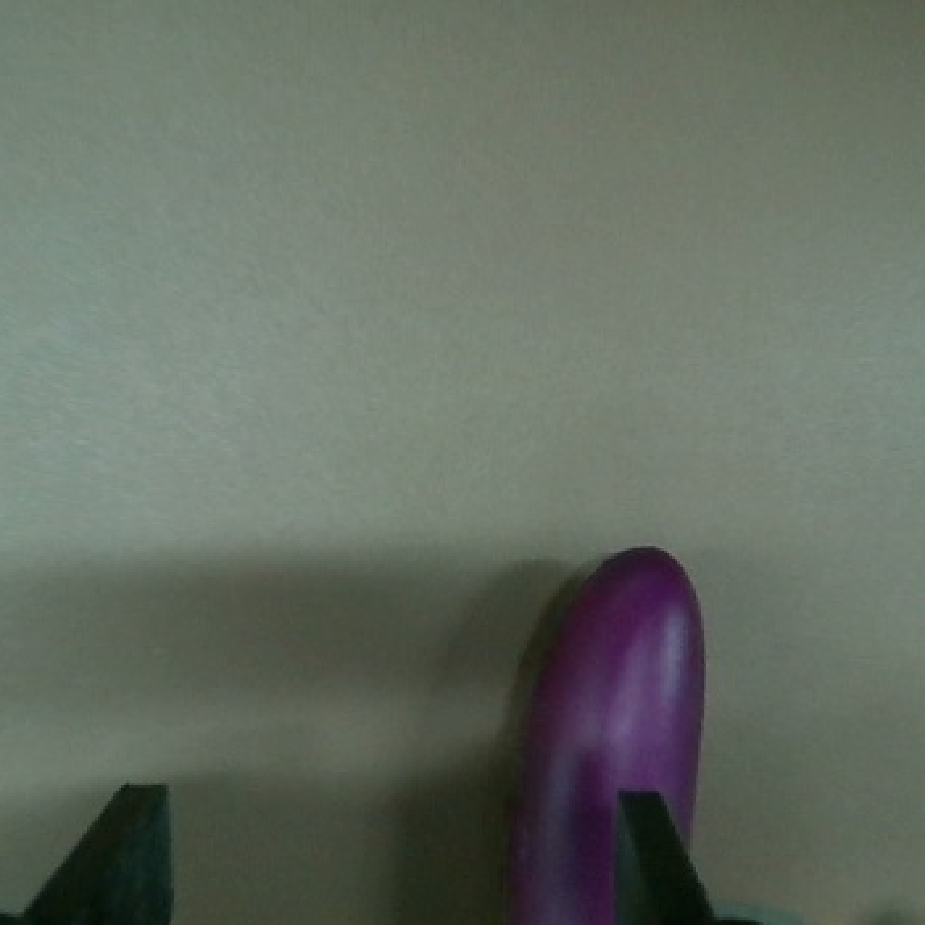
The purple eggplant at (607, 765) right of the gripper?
yep
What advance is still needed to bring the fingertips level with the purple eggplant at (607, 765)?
4.4 centimeters
